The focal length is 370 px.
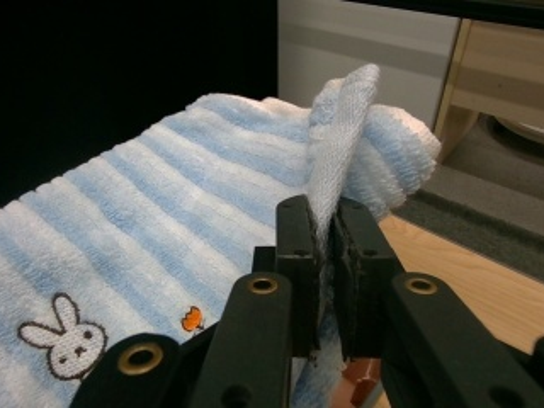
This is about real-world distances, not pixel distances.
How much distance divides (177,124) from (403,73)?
1250mm

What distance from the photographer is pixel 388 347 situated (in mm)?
72

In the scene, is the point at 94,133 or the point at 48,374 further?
the point at 94,133

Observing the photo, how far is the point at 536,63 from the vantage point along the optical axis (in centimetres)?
101.9

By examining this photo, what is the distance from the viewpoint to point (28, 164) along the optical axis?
1.07m

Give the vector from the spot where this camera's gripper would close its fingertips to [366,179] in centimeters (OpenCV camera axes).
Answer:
(1.9, -1.5, 1.5)

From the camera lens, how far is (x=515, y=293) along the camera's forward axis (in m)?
0.35

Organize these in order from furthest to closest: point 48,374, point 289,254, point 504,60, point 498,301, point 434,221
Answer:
point 434,221 > point 504,60 > point 498,301 > point 48,374 > point 289,254

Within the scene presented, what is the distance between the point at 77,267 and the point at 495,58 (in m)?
1.29

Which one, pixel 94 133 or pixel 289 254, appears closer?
pixel 289 254

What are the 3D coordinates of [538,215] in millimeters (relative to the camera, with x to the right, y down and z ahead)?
(916, 38, 1228)

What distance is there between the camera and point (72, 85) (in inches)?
41.28

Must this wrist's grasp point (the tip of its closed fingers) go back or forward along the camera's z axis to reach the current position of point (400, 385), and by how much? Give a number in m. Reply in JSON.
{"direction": "back", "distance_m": 0.047}

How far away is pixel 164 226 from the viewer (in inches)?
6.11

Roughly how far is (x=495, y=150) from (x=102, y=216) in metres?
1.74

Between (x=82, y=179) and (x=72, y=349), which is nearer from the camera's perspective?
(x=72, y=349)

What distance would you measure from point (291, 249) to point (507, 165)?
167.6 cm

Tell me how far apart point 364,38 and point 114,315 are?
1.36m

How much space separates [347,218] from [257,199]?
0.231 ft

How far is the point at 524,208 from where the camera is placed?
1.26 meters

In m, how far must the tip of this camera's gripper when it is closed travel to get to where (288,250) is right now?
0.03

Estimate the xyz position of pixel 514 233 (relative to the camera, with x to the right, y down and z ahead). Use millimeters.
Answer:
(796, 98, 1177)

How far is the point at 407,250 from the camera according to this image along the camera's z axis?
15.56 inches

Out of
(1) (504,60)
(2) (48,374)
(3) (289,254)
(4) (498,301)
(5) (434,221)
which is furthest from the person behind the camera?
(5) (434,221)

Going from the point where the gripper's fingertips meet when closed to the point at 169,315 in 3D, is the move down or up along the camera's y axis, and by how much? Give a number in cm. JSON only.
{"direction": "down", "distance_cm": 3.0}

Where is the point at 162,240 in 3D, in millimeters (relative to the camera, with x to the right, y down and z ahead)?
(-44, 15, 150)

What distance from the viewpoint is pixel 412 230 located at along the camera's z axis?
1.369ft
